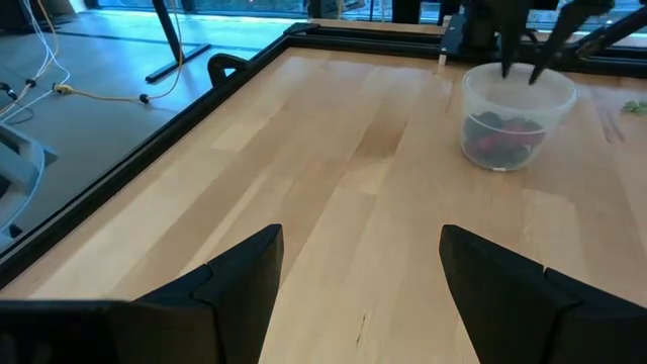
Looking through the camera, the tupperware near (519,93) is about 36.3 cm away.
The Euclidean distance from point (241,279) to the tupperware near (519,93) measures 39.2 cm.
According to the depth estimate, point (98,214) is 35.3 cm from the camera.
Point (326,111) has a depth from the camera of 48.5 cm.
